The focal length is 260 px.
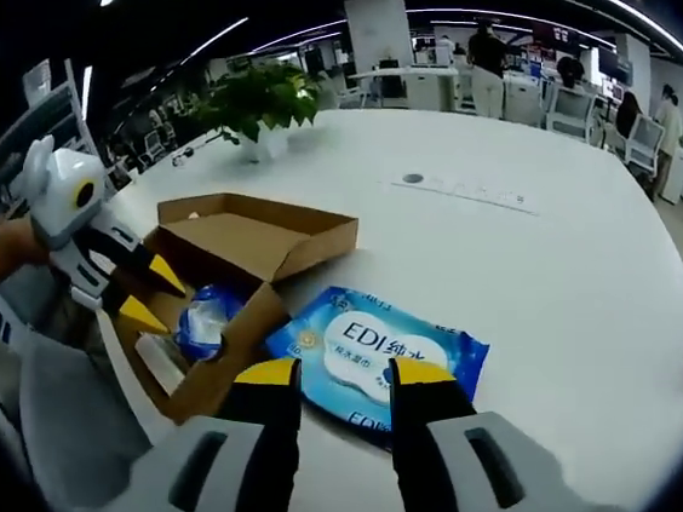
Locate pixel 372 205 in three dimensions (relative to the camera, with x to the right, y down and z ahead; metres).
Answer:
(0.052, -0.086, 0.425)

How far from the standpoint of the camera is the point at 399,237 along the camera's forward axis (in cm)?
35.4

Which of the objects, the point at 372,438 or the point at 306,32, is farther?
the point at 306,32

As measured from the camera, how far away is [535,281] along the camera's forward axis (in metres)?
0.25

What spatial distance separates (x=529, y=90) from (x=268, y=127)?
2.69 meters

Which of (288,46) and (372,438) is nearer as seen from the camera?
(372,438)

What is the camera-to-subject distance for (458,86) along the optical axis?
2.16 metres

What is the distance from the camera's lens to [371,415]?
0.16 metres

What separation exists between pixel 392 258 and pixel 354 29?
5.90 m

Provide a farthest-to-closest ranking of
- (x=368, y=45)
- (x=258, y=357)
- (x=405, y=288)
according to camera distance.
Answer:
1. (x=368, y=45)
2. (x=405, y=288)
3. (x=258, y=357)

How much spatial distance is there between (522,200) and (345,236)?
333mm

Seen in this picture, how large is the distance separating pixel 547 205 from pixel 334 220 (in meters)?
0.39

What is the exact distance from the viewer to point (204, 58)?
159.92 inches

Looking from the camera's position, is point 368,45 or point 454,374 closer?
point 454,374

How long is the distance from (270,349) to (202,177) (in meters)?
0.75

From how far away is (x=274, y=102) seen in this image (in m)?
0.55

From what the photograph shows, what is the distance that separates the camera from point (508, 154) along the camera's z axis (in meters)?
0.50

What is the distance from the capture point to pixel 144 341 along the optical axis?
21.2cm

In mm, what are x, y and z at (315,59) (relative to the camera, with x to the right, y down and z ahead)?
(-616, -4506, 4587)

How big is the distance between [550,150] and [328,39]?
5986 millimetres

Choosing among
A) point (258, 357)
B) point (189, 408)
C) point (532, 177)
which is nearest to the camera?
point (189, 408)

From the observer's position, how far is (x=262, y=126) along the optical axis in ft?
1.99

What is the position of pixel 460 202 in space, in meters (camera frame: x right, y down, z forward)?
(0.199, -0.088, 0.388)
